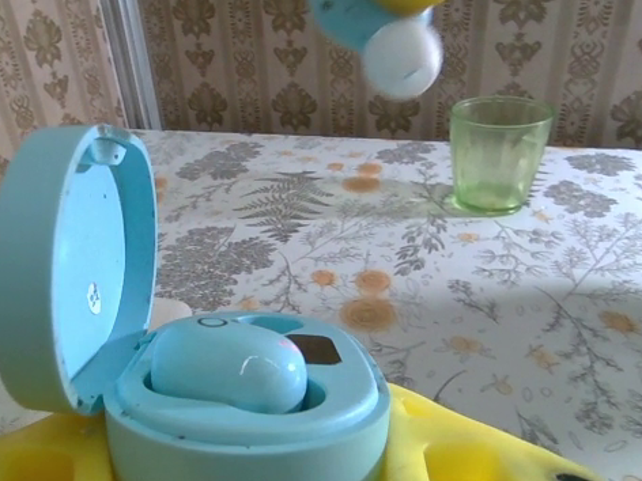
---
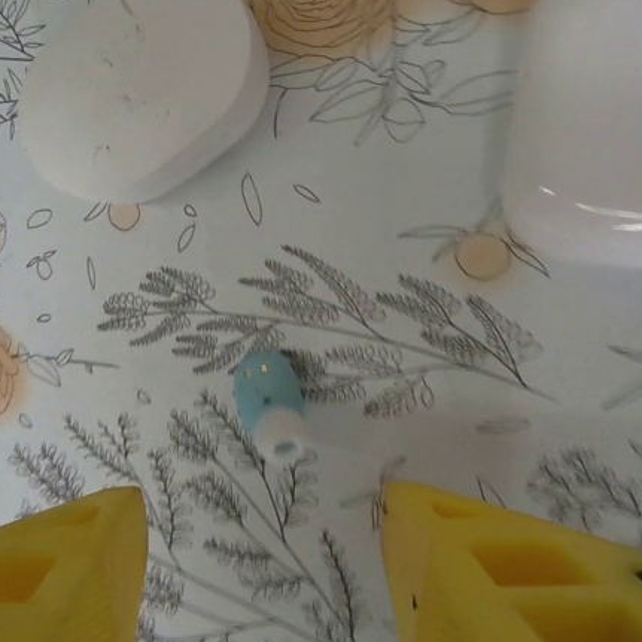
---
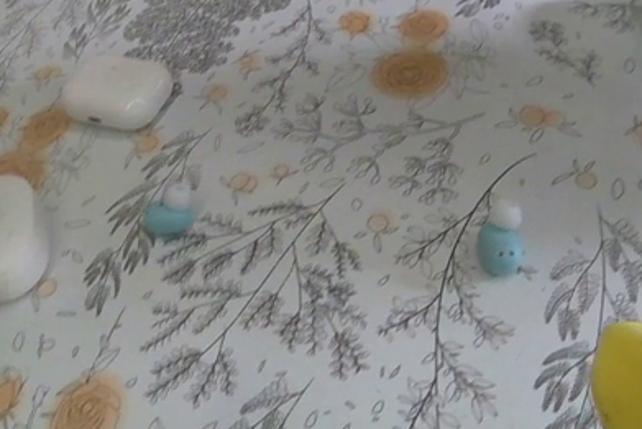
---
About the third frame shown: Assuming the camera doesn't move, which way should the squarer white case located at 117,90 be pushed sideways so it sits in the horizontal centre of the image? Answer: right
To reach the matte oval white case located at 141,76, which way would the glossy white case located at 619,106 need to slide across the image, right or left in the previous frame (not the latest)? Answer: left
